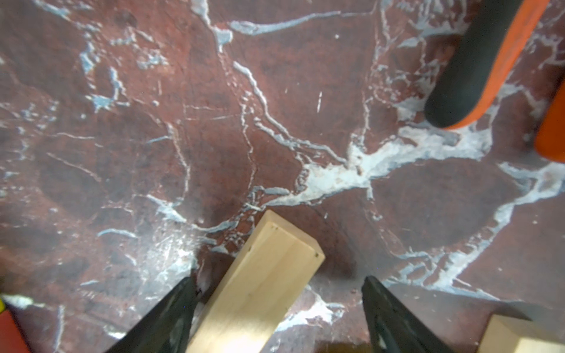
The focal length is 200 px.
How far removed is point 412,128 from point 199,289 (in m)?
0.125

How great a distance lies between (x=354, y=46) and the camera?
8.6cm

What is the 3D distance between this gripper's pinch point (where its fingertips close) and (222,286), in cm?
2.7

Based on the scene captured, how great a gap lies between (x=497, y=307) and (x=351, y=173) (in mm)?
115

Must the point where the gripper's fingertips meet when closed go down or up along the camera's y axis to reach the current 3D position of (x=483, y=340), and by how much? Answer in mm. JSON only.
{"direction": "down", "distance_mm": 38}

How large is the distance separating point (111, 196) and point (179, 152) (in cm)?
3.6

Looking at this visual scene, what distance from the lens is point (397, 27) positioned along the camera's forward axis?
0.086 m

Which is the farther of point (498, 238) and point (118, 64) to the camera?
point (498, 238)

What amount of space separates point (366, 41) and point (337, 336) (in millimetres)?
138

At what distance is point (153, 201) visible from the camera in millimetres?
91

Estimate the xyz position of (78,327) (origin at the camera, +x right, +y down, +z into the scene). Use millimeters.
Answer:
(-98, 71, 98)

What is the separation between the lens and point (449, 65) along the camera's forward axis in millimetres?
79

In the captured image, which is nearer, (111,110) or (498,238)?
(111,110)

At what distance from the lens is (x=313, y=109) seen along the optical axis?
0.089m

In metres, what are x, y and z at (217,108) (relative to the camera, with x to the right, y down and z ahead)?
(-0.026, -0.026, 0.086)

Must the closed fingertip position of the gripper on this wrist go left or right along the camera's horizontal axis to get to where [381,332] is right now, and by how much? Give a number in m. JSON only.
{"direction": "right", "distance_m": 0.042}

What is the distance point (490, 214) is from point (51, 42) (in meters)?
0.213

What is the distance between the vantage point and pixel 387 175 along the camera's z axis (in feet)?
0.314

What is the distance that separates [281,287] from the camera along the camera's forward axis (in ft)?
0.290

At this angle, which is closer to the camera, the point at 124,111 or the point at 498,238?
the point at 124,111

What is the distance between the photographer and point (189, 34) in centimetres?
8.1

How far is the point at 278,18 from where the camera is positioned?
0.083 m

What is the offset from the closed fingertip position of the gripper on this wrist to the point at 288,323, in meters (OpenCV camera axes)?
(0.005, 0.023, 0.009)

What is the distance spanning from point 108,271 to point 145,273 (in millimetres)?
17

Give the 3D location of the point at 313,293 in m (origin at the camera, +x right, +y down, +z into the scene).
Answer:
(0.018, 0.058, 0.102)
